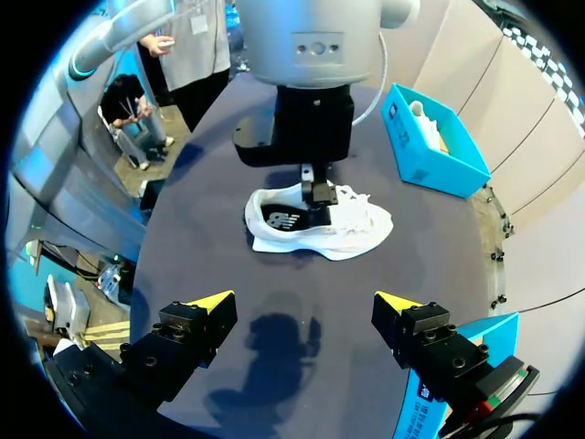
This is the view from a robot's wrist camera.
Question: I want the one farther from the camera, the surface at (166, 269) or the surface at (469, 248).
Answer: Farther: the surface at (469, 248)

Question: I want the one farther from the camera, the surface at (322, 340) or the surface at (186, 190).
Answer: Farther: the surface at (186, 190)

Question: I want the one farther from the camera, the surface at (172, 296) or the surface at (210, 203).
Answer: Farther: the surface at (210, 203)

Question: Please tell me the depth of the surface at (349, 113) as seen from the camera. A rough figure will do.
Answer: Looks like 13 centimetres.

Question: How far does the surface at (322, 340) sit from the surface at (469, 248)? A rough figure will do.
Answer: Around 49 centimetres, point to point.

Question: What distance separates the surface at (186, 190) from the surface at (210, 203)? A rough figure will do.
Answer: ~9 centimetres

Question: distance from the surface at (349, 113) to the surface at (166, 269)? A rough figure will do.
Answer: Looks like 43 centimetres.

